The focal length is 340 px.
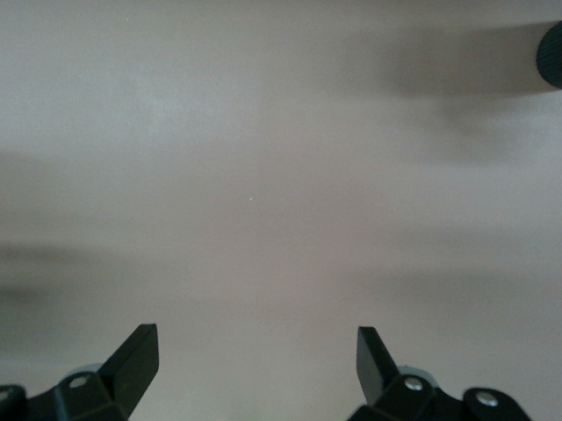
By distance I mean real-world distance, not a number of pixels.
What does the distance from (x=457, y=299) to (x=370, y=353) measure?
20.07 inches

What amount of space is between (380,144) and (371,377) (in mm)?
447

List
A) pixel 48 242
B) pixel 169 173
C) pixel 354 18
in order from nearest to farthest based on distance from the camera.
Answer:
1. pixel 354 18
2. pixel 169 173
3. pixel 48 242

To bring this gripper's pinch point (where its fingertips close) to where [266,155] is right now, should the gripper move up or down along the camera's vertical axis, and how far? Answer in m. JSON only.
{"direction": "up", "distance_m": 0.149}

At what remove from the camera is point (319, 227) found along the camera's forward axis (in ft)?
1.814

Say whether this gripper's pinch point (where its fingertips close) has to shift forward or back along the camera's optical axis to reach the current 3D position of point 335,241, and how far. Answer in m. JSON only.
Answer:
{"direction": "forward", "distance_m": 0.391}

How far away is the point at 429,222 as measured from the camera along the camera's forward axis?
538 millimetres

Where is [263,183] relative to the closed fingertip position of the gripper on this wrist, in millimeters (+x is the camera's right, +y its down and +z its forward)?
(-20, -105, 383)

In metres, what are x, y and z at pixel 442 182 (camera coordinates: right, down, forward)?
(0.247, -0.045, 0.527)

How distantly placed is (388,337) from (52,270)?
1.977 feet

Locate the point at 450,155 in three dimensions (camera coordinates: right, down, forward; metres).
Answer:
(0.256, -0.086, 0.519)

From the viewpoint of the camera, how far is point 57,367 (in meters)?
0.635

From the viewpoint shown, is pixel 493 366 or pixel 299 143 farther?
pixel 493 366

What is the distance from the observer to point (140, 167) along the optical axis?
0.557 metres

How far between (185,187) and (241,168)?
0.097 metres

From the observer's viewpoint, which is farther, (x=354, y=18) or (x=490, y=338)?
(x=490, y=338)

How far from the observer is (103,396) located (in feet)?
0.344

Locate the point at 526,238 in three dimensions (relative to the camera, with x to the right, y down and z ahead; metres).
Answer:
(0.384, 0.042, 0.532)

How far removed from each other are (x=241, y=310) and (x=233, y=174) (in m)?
0.236

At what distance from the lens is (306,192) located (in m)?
0.545

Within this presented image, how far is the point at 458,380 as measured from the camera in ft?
1.903

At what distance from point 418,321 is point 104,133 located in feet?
1.987

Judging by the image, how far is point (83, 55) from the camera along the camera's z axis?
1.748ft

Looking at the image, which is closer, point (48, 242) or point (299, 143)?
point (299, 143)

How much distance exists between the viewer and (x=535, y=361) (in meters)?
0.565

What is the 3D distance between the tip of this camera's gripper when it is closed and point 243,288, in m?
0.427

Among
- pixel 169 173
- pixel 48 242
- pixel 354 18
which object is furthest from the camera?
pixel 48 242
